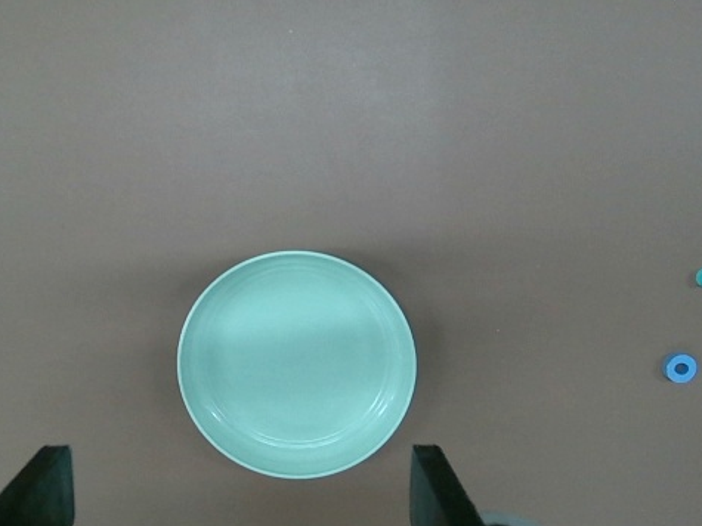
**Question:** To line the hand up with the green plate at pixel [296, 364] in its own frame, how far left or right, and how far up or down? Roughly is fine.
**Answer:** Move 24 mm to the right and 72 mm down.

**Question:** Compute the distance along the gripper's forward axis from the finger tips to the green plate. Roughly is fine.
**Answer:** Roughly 324 mm ahead of the tips.

